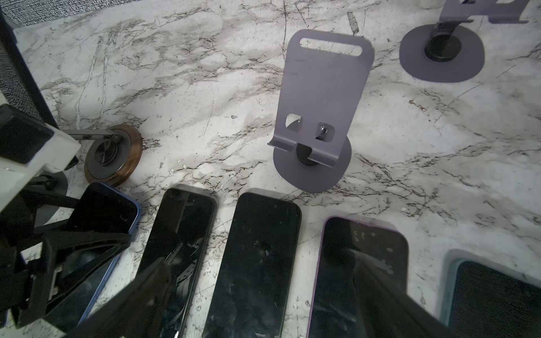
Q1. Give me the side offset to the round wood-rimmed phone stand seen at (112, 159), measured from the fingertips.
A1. left: 22 cm

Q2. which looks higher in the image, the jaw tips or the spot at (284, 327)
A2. the jaw tips

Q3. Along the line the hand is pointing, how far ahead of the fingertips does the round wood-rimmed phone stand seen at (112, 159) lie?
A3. 18 cm

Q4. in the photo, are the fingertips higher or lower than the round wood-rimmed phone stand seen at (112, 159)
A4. lower

